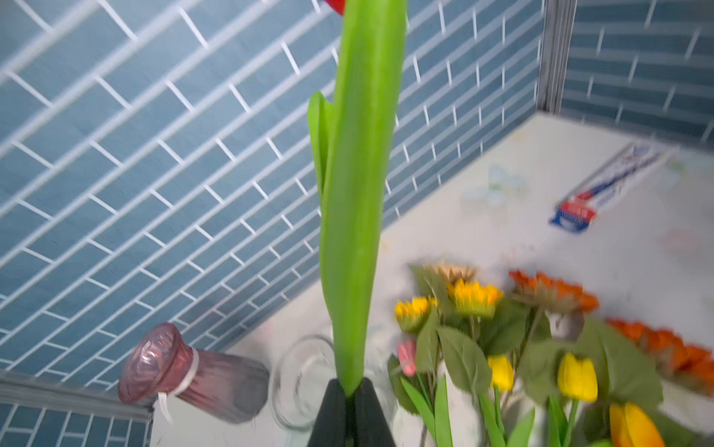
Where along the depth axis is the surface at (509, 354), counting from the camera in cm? 33 cm
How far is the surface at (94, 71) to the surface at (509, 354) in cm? 61 cm
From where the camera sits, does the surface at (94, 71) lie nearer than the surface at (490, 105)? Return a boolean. true
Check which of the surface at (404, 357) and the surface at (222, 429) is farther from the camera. the surface at (222, 429)
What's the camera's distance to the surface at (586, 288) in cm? 35 cm
